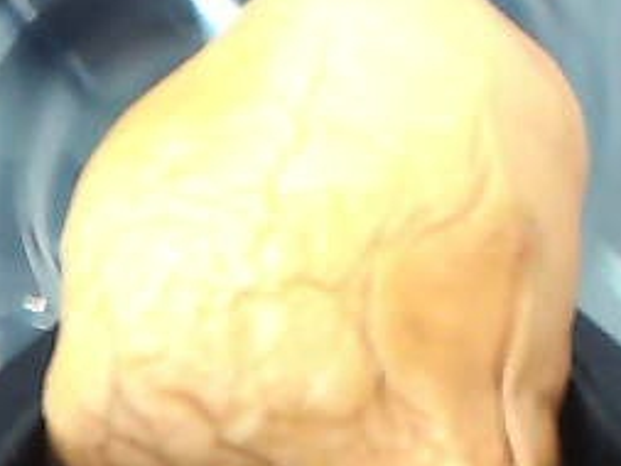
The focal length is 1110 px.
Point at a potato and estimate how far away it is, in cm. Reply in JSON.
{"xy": [312, 364], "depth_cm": 8.8}
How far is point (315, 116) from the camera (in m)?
0.095
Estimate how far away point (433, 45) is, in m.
0.099
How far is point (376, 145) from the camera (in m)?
0.093
